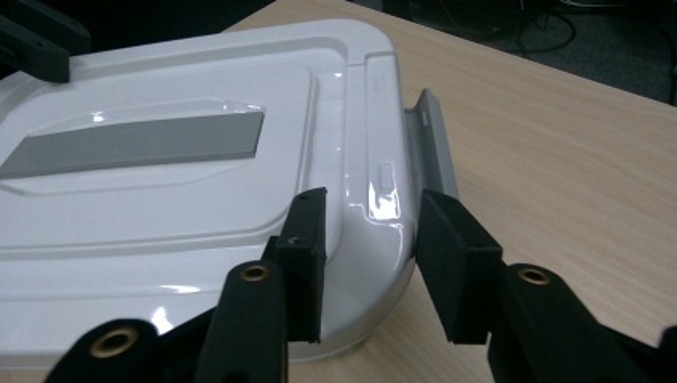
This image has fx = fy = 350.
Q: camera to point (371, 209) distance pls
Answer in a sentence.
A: The camera is 114 mm from point (371, 209).
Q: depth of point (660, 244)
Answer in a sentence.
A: Point (660, 244) sits about 220 mm away.
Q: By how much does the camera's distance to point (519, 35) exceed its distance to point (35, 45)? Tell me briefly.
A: 1223 mm.
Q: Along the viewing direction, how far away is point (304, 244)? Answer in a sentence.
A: Its depth is about 71 mm.
